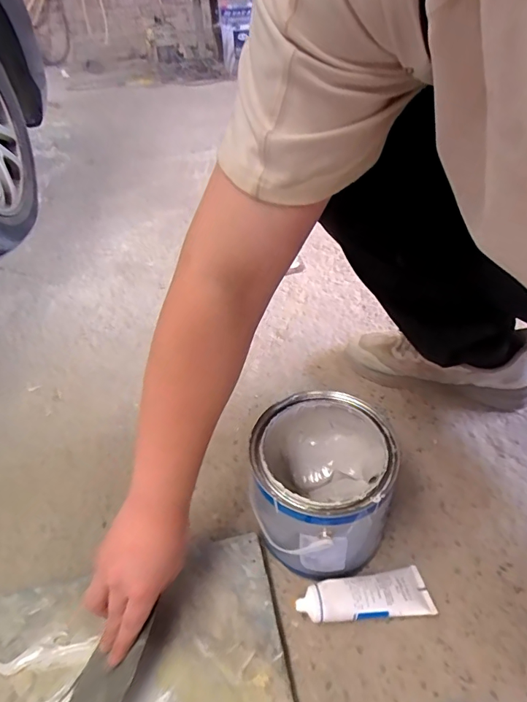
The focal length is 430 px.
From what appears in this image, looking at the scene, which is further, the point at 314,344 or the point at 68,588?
the point at 314,344

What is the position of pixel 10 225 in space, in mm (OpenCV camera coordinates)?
(-662, -330, 1138)

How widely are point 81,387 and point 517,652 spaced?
708 mm

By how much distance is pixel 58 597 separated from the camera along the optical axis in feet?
1.642

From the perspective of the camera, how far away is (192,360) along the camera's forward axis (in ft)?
1.271

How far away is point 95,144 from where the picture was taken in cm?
181.8

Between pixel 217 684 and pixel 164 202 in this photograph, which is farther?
pixel 164 202

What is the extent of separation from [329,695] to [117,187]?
4.809 ft

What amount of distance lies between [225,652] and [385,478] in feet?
0.800

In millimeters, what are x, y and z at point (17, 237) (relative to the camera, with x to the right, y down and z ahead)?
(-667, -307, 1176)

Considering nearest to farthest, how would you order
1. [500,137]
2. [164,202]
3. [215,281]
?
[500,137] < [215,281] < [164,202]

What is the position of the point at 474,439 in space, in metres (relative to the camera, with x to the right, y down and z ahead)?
(0.305, 0.128, 0.630)

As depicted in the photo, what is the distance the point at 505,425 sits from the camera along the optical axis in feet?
2.122

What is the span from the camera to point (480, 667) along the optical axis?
43.7cm

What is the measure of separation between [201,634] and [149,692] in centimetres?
6.6

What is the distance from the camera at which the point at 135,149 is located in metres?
1.845

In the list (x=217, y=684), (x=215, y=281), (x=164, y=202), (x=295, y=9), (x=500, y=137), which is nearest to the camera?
(x=500, y=137)

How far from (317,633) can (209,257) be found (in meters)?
0.409

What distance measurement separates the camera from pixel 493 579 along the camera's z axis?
0.494 metres

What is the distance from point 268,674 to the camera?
0.429m

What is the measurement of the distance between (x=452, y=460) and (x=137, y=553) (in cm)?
43.4

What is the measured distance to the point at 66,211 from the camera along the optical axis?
4.472 feet

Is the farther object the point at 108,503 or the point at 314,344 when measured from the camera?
the point at 314,344
